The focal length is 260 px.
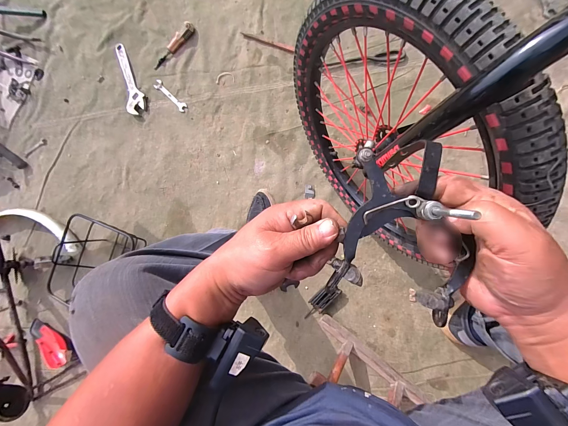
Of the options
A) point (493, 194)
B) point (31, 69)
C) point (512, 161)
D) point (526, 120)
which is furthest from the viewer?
point (31, 69)

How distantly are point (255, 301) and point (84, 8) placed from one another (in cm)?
114.2

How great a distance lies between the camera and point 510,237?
0.167 m

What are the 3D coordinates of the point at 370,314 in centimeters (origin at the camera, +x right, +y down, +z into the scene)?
(22.8, 26.8, 68.2)

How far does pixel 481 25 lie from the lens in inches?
8.82

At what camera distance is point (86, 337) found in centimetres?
28.3

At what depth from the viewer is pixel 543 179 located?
247mm

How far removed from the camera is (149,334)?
0.238 m

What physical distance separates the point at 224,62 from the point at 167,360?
2.726 feet

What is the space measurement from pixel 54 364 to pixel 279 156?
1.013 meters

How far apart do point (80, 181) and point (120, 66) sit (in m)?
0.405

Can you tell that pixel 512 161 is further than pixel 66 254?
No

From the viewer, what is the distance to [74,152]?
2.901 feet

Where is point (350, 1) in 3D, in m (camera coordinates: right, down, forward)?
(0.080, -0.255, 0.314)

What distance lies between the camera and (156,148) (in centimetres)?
83.8

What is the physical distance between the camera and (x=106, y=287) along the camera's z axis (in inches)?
11.39

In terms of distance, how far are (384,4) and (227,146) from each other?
58.9 centimetres

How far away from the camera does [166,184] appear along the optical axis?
0.823m

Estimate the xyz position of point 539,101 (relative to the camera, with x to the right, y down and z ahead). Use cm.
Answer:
(22.0, -9.6, 22.4)

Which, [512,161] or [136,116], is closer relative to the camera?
[512,161]

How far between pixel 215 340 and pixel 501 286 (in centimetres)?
24.2

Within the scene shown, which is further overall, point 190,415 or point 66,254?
point 66,254

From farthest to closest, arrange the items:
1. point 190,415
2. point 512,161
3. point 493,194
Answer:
point 190,415 → point 512,161 → point 493,194
